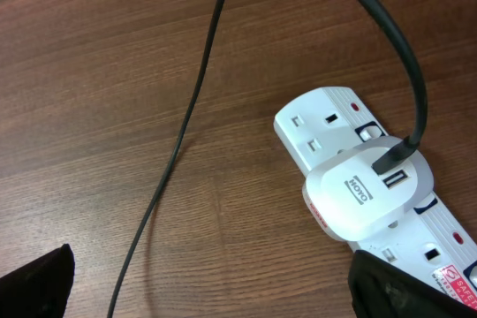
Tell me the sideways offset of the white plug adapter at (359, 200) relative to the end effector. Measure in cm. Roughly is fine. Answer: Right: 8 cm.
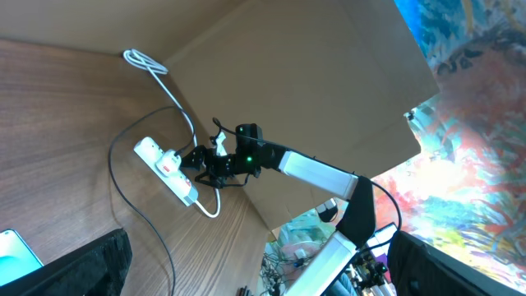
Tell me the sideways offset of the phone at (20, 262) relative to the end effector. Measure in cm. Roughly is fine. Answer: Left: 30 cm.
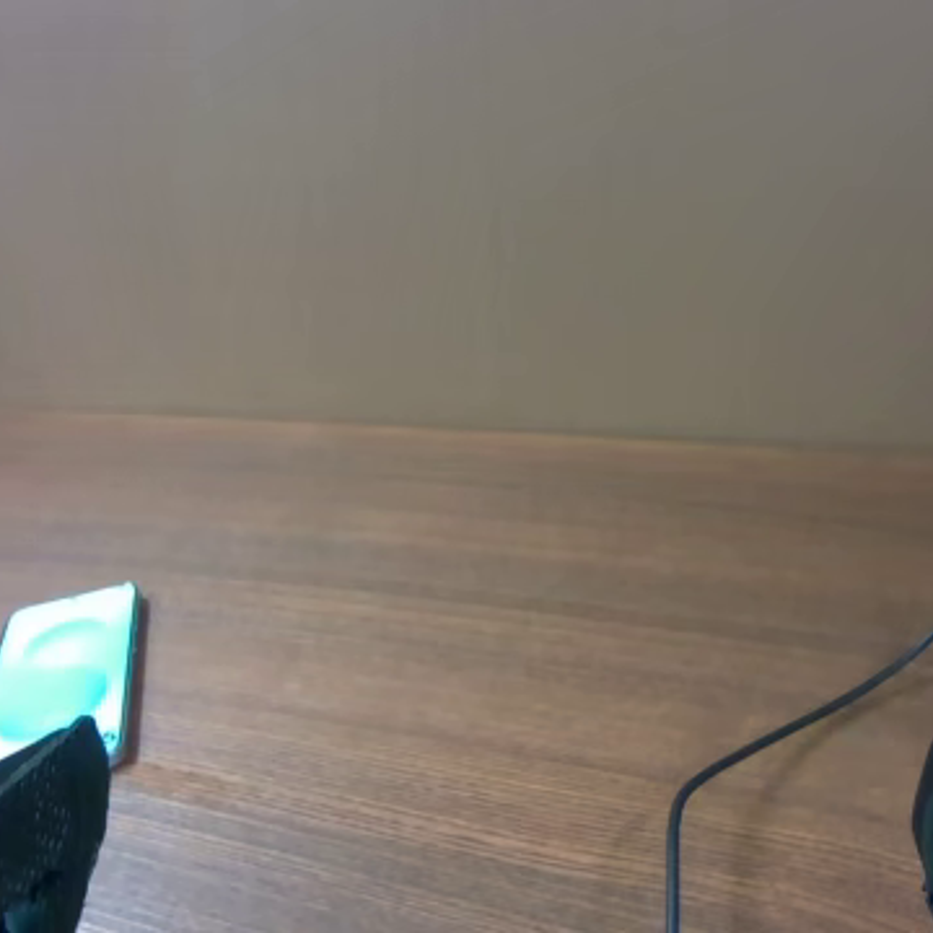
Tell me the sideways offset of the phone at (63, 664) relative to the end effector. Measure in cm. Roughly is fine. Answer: Left: 22 cm.
